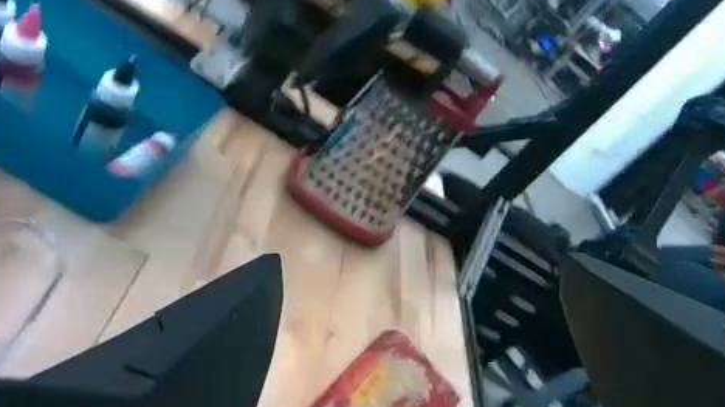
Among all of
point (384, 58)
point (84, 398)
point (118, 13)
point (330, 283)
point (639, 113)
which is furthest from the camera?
point (639, 113)

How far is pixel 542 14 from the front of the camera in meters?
3.960

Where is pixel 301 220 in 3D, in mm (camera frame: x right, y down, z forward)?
(-70, 19, 579)

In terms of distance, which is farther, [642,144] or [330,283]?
[642,144]

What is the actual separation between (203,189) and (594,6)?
13.595 ft

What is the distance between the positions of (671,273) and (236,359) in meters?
0.831

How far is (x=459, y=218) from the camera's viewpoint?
0.739 m

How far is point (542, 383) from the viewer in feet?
4.322

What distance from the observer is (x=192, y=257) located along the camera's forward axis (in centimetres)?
45.3

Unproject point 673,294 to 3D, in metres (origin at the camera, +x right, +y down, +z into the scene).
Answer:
(0.052, 0.015, 0.082)

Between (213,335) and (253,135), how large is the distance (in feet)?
1.942

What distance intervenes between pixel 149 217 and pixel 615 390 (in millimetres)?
438

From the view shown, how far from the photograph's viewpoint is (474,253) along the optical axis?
0.695m

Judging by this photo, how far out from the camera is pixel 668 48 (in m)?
0.569

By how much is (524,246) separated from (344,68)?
63.6 cm

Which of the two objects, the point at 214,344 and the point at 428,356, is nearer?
the point at 214,344

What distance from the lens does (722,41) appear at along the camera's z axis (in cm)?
345.8

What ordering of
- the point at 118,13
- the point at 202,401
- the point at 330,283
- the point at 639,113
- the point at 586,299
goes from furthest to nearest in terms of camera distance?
the point at 639,113
the point at 118,13
the point at 330,283
the point at 586,299
the point at 202,401

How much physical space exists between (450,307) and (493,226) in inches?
5.44

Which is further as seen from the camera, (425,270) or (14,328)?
(425,270)

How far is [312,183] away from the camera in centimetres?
58.7

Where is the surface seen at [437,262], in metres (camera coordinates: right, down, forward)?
(0.104, 0.081, 0.695)

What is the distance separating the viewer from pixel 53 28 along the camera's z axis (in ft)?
1.696
